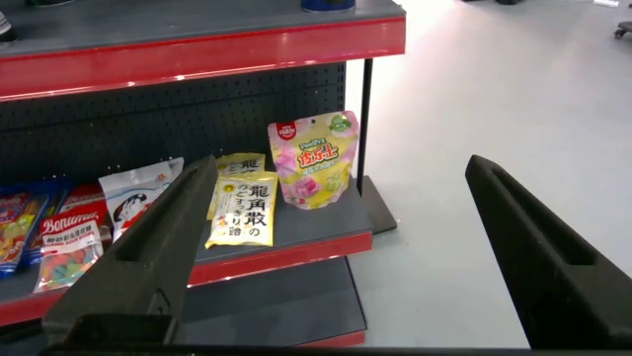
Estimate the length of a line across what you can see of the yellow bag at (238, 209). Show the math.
Physical size ≈ 11.9 cm
Endpoints: (216, 208), (273, 212)
Apparent size = √((273 - 216)² + (212 - 208)²) = 57 px
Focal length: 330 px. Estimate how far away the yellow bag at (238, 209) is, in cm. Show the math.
Distance from the camera = focal length · physical size / apparent size = 330 · 11.9 / 57 = 68.9 cm
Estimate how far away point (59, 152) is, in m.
0.722
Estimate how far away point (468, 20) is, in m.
2.534
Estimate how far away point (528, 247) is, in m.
0.089
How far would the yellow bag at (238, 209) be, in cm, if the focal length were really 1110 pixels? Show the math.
Distance from the camera = focal length · physical size / apparent size = 1110 · 11.9 / 57 = 231.7 cm
